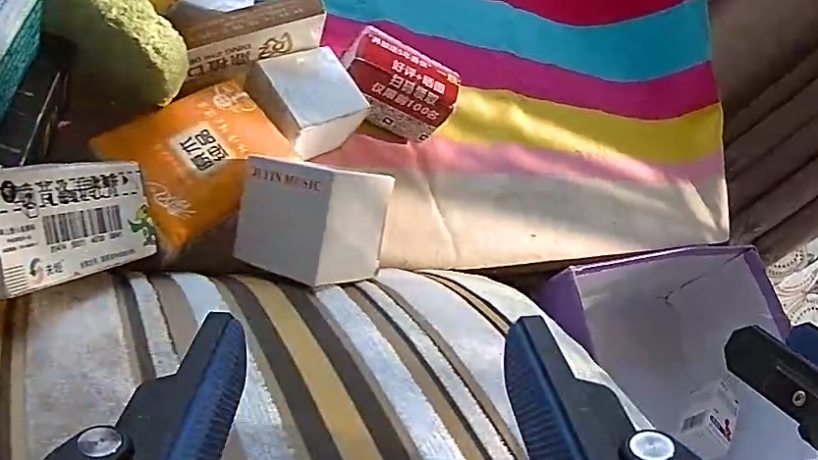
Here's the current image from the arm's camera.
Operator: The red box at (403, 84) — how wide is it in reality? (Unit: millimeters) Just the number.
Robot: 61
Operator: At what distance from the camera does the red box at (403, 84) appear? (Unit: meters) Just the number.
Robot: 0.289
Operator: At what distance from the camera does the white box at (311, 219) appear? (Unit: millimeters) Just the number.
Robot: 202
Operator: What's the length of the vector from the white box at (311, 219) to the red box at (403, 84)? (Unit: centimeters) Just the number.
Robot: 11.0
